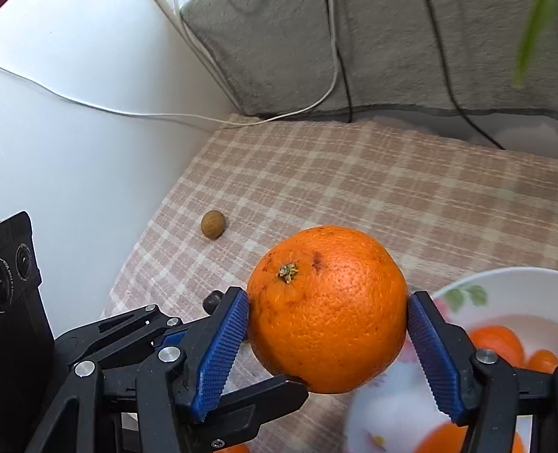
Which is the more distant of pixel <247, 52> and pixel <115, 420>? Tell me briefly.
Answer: Farther: pixel <247, 52>
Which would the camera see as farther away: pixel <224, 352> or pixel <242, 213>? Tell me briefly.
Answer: Pixel <242, 213> is farther.
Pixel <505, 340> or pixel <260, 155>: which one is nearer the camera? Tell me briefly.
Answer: Going with pixel <505, 340>.
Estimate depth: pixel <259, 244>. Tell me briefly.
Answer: Its depth is about 294 millimeters.
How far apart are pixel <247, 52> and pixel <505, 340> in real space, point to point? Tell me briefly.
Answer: ~386 millimeters
